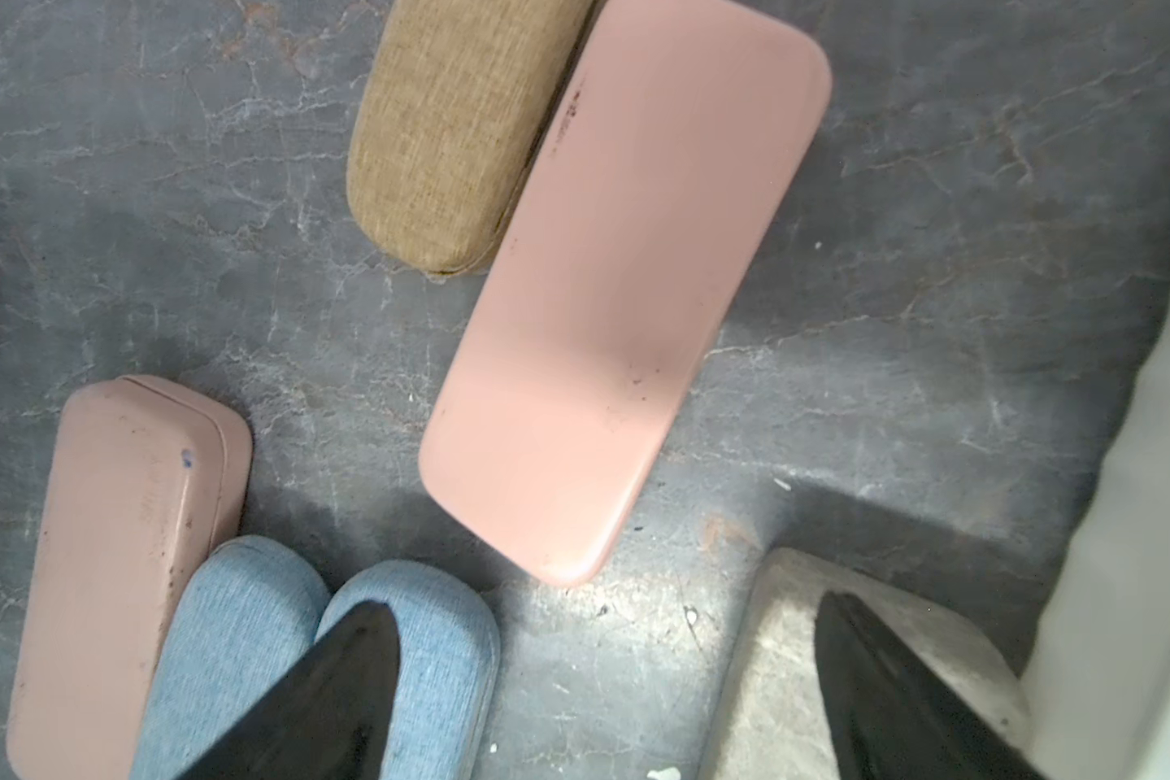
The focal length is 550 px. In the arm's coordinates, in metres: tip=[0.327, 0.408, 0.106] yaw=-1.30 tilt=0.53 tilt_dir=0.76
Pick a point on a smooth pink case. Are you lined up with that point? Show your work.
Smooth pink case: at (628, 268)
Spot straight below the gripper: (683, 478)
Error right in the image ≈ -0.011 m
Error up in the image ≈ 0.063 m
Image right, in the arm's axes = (cos(yaw), sin(yaw)) = (cos(-1.30), sin(-1.30)) = (0.267, -0.964)
Image up, in the arm's axes = (-sin(yaw), cos(yaw)) = (0.964, 0.267)
Move = error right × image right + error up × image up = -0.011 × (0.267, -0.964) + 0.063 × (0.964, 0.267) = (0.058, 0.027) m
New position = tip + move = (0.327, 0.408) + (0.058, 0.027) = (0.385, 0.435) m
Length of the move = √(0.058² + 0.027²) = 0.064 m
Lined up (within 0.02 m)? 0.064 ≥ 0.02, so no
